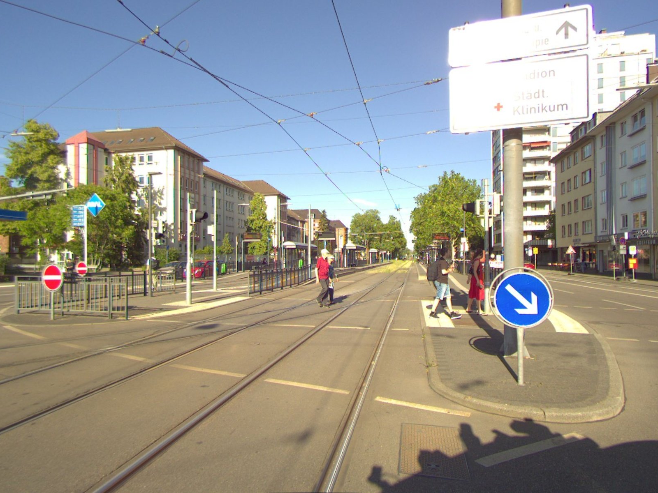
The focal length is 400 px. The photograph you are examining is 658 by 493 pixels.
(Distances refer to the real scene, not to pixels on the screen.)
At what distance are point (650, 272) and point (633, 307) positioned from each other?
27653 millimetres

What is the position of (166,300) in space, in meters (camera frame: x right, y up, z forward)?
(-5.30, -1.69, 13.05)

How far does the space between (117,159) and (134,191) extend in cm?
532

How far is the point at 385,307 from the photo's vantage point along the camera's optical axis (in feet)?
37.7

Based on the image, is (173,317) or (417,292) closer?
(173,317)

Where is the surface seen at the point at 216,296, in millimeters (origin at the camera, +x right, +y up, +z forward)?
(-4008, -1706, 14330)

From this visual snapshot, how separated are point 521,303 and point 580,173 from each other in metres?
51.3

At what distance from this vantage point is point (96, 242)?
45.6 metres

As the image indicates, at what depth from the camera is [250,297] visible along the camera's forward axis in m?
14.5

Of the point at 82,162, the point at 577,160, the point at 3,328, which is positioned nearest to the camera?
the point at 3,328

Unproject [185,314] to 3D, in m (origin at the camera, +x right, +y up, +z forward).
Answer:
(-3.69, -1.67, 10.24)

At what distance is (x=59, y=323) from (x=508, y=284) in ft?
30.9

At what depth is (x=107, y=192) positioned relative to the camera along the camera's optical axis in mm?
45969

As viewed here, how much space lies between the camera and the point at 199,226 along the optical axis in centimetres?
6614

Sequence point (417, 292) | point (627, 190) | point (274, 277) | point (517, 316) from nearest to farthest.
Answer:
point (517, 316), point (417, 292), point (274, 277), point (627, 190)

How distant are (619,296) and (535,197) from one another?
73.0 meters

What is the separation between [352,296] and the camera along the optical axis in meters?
14.7

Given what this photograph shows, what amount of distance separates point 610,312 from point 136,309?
494 inches

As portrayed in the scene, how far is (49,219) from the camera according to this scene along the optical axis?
4590 centimetres

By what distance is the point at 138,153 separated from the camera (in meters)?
60.7

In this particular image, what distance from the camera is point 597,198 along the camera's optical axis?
42895mm

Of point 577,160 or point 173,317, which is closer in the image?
point 173,317

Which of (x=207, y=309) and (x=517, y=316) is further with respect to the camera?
(x=207, y=309)
